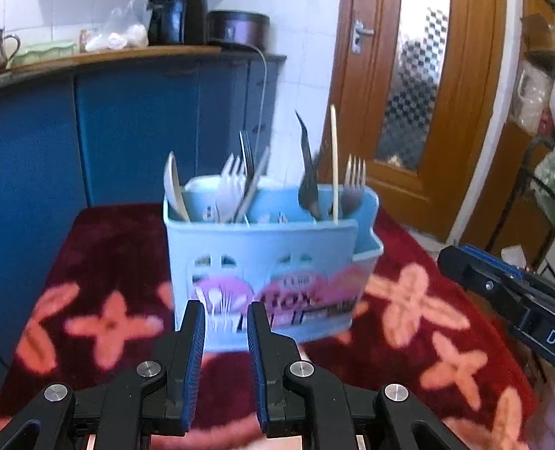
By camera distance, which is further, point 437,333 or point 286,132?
point 286,132

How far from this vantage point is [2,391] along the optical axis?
0.524ft

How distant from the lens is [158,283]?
1.107ft

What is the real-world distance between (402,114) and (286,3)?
83.1cm

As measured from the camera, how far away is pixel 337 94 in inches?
58.34

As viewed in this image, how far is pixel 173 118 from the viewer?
831 mm

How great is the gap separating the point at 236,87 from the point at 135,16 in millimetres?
497

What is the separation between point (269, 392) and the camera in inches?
2.80

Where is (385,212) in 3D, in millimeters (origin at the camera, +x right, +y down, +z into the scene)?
(213, -25, 580)

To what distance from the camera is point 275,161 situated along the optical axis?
1.792m

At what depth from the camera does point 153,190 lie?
0.853m

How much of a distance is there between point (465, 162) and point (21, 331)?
6.264 ft

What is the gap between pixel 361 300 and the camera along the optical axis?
0.359 metres

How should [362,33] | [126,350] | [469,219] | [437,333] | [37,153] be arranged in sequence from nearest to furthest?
[126,350] < [437,333] < [37,153] < [362,33] < [469,219]

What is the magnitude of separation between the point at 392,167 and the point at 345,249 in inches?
58.54

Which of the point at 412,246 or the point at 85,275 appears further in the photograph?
the point at 412,246

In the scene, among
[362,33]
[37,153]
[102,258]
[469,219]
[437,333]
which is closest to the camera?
[437,333]

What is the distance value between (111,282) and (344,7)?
157.6cm

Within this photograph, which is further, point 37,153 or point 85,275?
point 37,153

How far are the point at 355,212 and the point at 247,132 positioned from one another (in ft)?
3.843

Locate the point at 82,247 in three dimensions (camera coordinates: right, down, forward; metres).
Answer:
(-0.268, 0.031, 0.364)

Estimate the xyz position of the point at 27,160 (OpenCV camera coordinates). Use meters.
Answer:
(-0.455, -0.126, 0.419)

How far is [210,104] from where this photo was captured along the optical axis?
0.999 meters
